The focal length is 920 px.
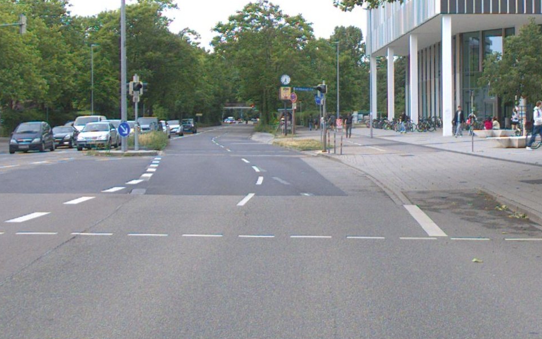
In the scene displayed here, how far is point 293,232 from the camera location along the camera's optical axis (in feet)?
40.6

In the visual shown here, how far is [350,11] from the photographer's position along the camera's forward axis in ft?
65.3

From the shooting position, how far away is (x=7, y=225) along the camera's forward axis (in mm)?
13400

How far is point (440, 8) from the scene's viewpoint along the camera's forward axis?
62.2 m

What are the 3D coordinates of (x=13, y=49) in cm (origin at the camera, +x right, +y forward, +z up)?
(-1928, 7028, 868)

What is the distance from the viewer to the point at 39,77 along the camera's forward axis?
7394 cm

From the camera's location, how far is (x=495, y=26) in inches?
2825

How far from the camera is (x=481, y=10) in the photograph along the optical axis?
62.1m

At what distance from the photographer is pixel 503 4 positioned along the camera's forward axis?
62260 mm

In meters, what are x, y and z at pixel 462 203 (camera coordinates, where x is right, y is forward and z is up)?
(3.54, 16.76, -0.61)

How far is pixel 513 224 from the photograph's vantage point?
13518mm

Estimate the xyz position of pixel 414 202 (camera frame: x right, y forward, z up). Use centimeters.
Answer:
(267, 1699, -59)

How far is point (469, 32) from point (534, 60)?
103ft

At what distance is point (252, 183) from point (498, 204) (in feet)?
23.6
